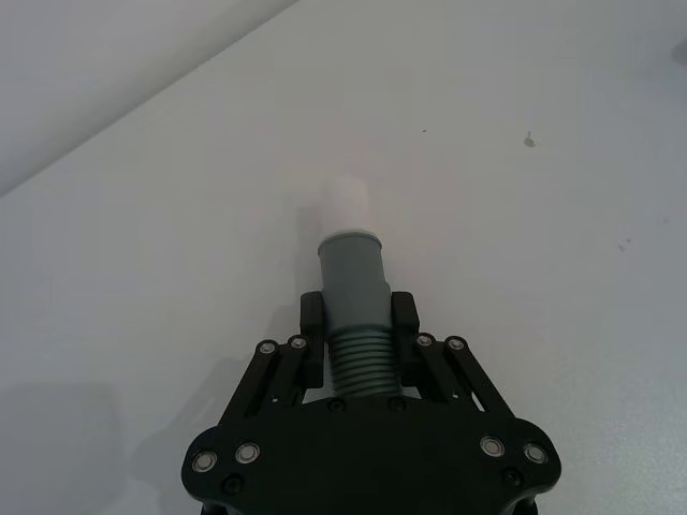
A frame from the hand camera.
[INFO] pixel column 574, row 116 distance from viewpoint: 8.4 in
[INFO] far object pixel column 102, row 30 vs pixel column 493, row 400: pixel column 102, row 30
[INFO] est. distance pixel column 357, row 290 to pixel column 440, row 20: 6.9 in
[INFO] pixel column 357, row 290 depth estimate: 6.2 in
